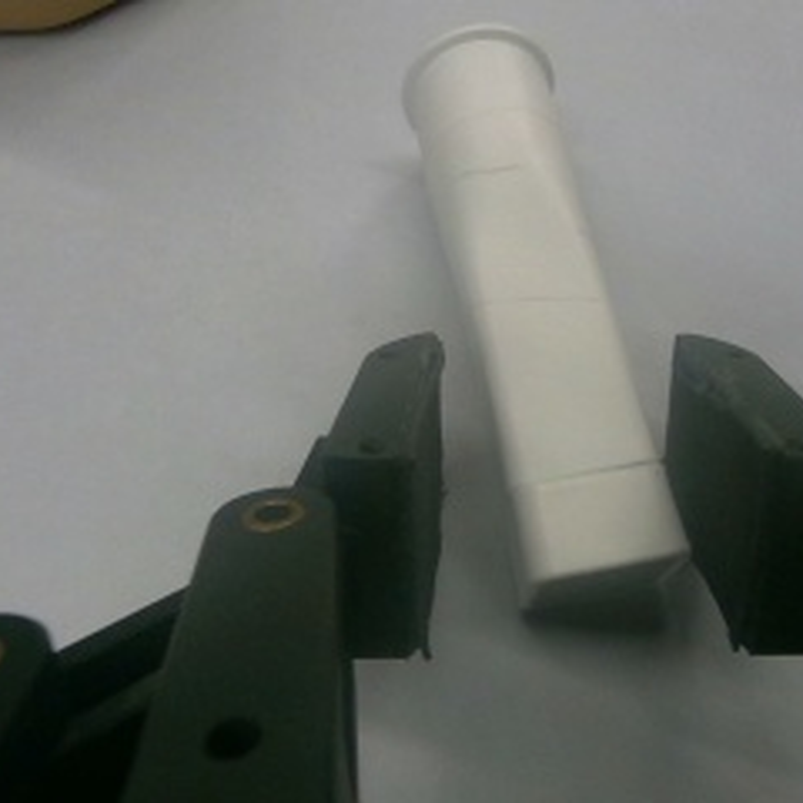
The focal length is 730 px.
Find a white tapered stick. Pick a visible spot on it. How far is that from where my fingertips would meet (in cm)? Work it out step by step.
Where the fingertips would meet: at (561, 443), depth ≈ 11.2 cm
White tapered stick: at (543, 316), depth ≈ 9.8 cm
Ahead = object depth - fingertip depth = 9.8 - 11.2 = -1.4 cm
Right of the fingertips ≈ -0.4 cm
Down from the fingertips ≈ -1.8 cm
Straight-line distance = sqrt(ahead^2 + right^2 + down^2) = sqrt((-1.4)^2 + (-0.4)^2 + (-1.8)^2) = 2.3 cm
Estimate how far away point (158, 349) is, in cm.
11.6
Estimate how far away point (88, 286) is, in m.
0.122
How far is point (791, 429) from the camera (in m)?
0.073
